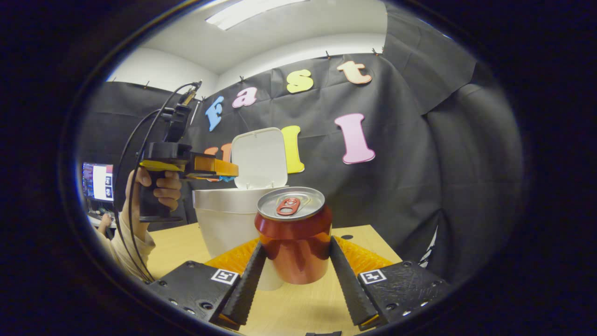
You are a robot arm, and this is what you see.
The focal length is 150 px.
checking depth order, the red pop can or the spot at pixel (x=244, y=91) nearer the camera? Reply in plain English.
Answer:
That's the red pop can.
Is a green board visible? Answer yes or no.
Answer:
No.
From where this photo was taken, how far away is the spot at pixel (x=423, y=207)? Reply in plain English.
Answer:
That's 55.1 cm.
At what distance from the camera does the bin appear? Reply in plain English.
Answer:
I'd estimate 23.6 cm.
